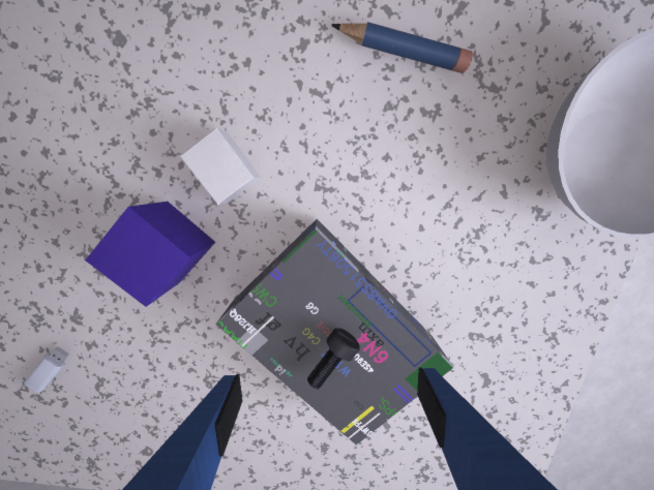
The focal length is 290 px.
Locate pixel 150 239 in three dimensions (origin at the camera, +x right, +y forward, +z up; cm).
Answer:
(-12.0, 19.8, 0.4)

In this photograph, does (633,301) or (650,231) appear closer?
(650,231)

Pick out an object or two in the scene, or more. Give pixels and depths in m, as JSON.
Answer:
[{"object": "box", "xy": [319, 306], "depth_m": 0.212}, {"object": "bolt", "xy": [337, 350], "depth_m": 0.196}, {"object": "block", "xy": [219, 165], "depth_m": 0.209}, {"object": "marker", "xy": [408, 46], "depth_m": 0.207}, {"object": "cube", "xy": [150, 250], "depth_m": 0.200}, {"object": "bowl", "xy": [612, 142], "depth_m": 0.233}]

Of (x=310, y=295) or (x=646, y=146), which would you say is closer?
(x=310, y=295)

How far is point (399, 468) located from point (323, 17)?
422mm

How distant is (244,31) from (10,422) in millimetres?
422

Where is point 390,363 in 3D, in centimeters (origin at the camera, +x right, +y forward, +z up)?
(4.9, 22.3, -9.1)

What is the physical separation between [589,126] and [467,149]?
0.095 meters

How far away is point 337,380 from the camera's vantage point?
0.741 feet

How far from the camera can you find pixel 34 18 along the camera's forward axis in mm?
213

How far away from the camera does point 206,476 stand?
8.6 cm

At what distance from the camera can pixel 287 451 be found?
0.981 ft

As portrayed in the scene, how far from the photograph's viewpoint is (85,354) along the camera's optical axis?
272 mm

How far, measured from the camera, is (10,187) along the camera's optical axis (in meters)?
0.238

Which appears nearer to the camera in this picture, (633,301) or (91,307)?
(91,307)

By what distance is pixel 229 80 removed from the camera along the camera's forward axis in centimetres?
22.3

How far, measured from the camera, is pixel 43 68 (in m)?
0.220
